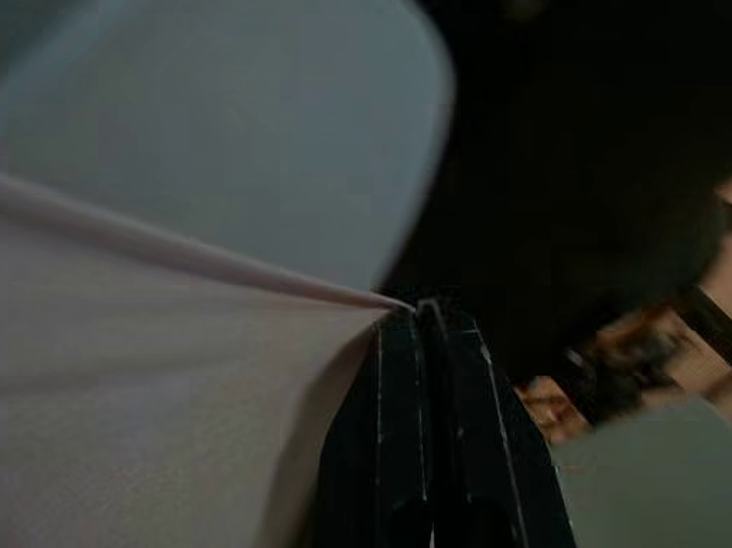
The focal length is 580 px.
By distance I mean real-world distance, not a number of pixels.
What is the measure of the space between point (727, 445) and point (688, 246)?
1.046 ft

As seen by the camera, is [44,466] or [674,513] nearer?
[44,466]

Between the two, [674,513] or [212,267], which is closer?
[212,267]

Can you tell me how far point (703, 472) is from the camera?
856 mm

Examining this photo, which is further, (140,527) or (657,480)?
(657,480)

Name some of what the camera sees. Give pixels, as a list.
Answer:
- pink fabric (130,389)

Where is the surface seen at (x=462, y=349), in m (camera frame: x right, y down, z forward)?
(0.015, 0.011, 0.087)

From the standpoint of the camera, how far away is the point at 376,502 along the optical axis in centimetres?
6.7

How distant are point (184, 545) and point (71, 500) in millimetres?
16

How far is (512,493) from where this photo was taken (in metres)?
0.066

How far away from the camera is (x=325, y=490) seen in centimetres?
7.1

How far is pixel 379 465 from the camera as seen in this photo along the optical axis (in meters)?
0.070

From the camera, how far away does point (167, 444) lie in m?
0.087

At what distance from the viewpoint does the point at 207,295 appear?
0.332 feet

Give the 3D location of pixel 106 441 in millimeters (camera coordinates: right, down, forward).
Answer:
(-37, 24, 84)

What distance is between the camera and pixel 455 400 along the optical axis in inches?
3.03
